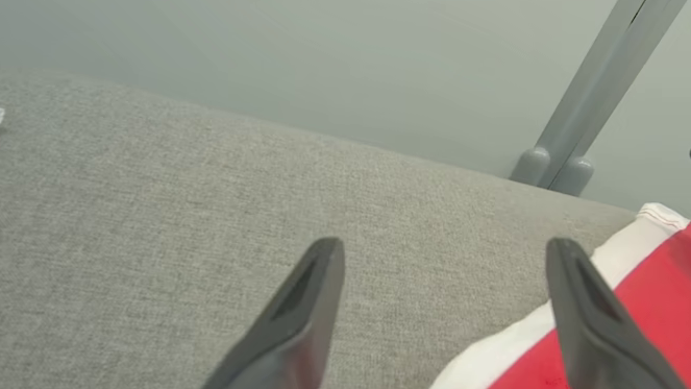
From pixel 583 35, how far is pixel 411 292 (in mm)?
472

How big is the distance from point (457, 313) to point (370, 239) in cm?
5.2

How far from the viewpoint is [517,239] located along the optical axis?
10.42 inches

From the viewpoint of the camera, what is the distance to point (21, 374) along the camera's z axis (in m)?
0.153

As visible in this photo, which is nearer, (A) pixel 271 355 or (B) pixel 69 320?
(A) pixel 271 355

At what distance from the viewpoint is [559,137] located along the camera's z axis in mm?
633

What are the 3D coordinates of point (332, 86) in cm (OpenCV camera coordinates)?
(-1.2, -12.4, 60.5)

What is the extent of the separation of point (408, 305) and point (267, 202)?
8.0 centimetres

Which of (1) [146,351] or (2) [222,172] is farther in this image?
(2) [222,172]

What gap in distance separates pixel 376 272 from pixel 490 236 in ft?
0.253

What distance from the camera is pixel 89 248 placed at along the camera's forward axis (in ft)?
0.635

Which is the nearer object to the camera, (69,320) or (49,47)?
(69,320)

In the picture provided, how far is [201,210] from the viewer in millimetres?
223

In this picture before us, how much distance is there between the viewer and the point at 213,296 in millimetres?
188

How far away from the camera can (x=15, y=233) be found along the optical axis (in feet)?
0.634

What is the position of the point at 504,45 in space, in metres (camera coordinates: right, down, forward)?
(0.180, -0.169, 0.564)

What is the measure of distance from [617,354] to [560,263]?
0.94 inches

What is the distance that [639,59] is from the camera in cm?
56.6

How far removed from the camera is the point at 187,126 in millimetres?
278

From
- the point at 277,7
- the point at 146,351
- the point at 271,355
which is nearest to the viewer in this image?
the point at 271,355

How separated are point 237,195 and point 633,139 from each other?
0.586 m

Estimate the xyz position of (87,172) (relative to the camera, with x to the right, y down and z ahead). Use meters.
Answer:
(-0.105, -0.009, 0.228)

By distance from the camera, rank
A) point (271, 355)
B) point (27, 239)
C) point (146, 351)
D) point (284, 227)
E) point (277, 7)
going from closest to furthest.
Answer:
point (271, 355) < point (146, 351) < point (27, 239) < point (284, 227) < point (277, 7)
